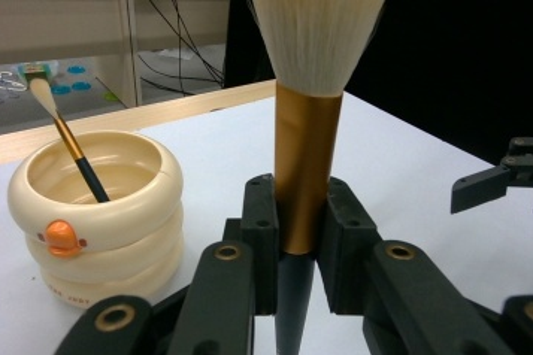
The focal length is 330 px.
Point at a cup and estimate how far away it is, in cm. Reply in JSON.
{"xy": [127, 234], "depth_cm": 23.4}
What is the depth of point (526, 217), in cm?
28.7
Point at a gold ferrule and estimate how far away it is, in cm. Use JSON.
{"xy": [308, 115], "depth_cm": 7.6}
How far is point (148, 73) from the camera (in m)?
1.602
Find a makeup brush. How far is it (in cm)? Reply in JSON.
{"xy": [309, 44], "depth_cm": 6.7}
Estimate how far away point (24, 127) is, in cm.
120.6
